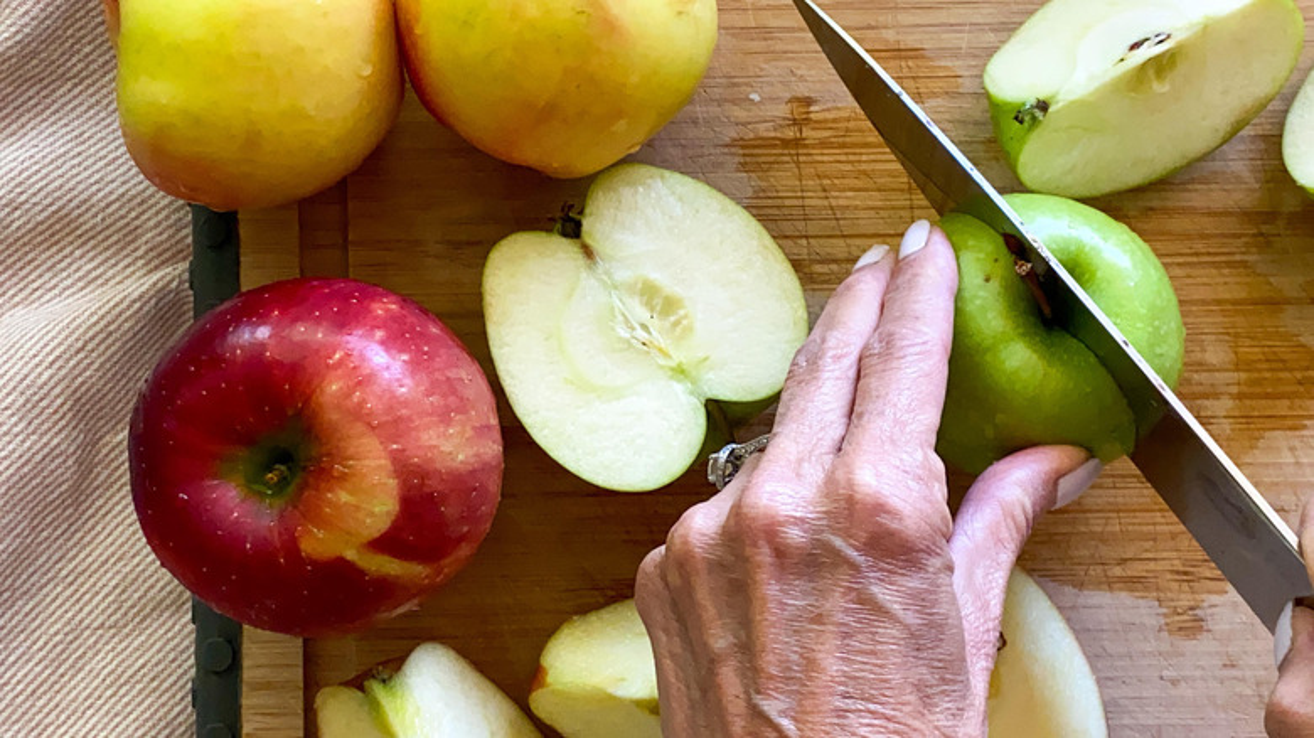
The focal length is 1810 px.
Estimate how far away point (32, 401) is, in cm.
44.2
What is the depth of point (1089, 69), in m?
0.42
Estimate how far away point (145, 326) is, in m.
0.45
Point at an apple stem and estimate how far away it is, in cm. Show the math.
Location: (1028, 275)
Edges: (1006, 233), (1052, 320)
Apparent size = √((1052 - 1006)² + (320 - 233)²) = 98 px
Actual size ≈ 2.1 cm
Distance from the camera = focal length × actual size / apparent size = 1810 × 2.1 / 98 = 38.8 cm
